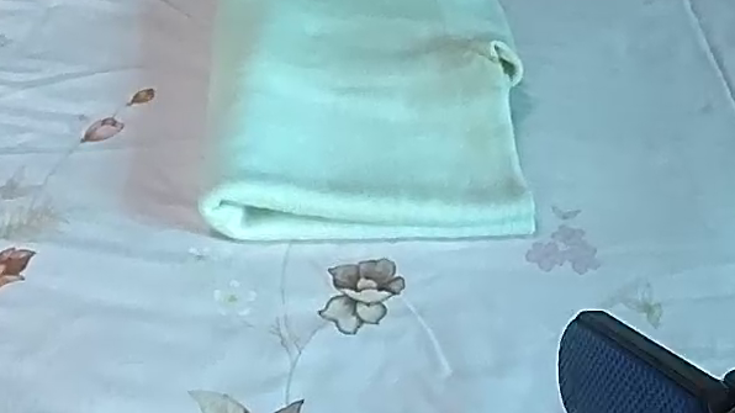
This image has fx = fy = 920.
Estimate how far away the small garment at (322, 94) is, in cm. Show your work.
Actual span: about 17.7 cm
Opposite edges: (210, 94), (512, 94)
Span in pixels = 512 - 210 = 302 px
Distance from the camera = focal length * actual span / span in pixels = 920 * 17.7 / 302 = 53.9 cm
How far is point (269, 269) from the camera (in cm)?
46.3
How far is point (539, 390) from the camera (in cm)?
39.4
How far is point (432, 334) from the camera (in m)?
0.425
